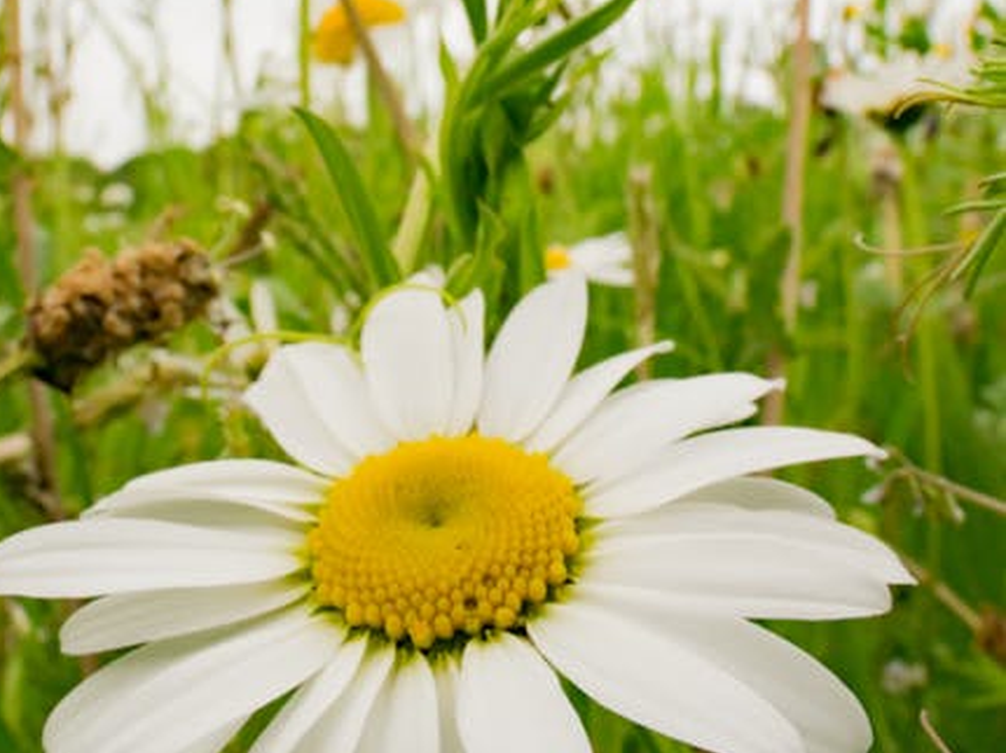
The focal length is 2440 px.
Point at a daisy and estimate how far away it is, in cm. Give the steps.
Location: (443, 611)
Endpoints: (50, 723), (871, 450)
Apparent size = sqrt((871 - 50)^2 + (723 - 450)^2) = 865 px
Real size ≈ 5.2 cm
Distance = focal length * real size / apparent size = 2440 * 5.2 / 865 = 14.7 cm
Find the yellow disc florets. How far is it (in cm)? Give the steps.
Location: (445, 539)
Endpoints: (312, 567), (581, 508)
Apparent size = sqrt((581 - 312)^2 + (567 - 508)^2) = 275 px
Real size ≈ 1.7 cm
Distance = focal length * real size / apparent size = 2440 * 1.7 / 275 = 15.1 cm
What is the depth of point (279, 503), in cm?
15.7
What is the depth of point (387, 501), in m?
0.16
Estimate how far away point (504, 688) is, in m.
0.14
